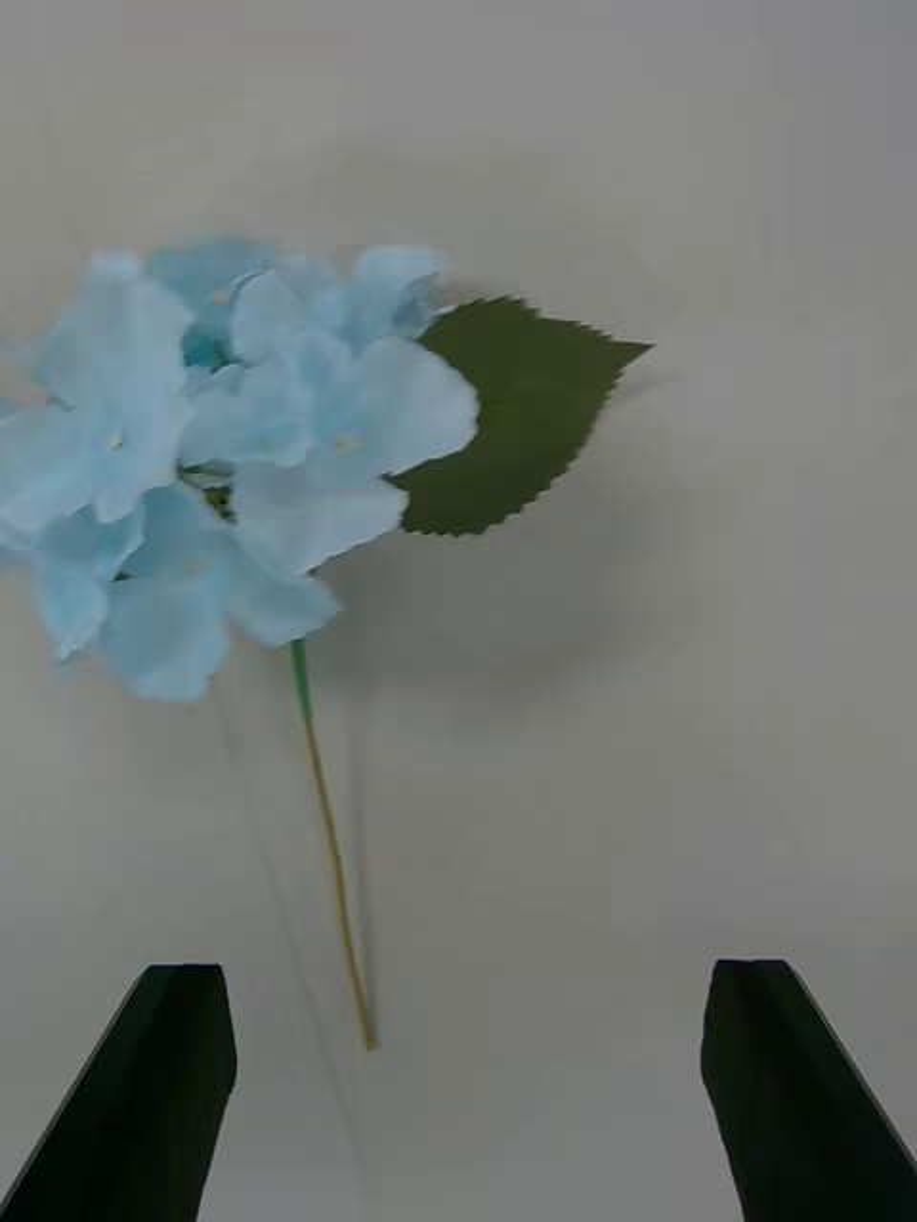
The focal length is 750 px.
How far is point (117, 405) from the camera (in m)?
0.166
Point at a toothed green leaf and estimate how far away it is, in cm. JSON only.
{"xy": [509, 411], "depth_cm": 24.3}
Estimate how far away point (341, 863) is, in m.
0.284
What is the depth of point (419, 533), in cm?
26.2
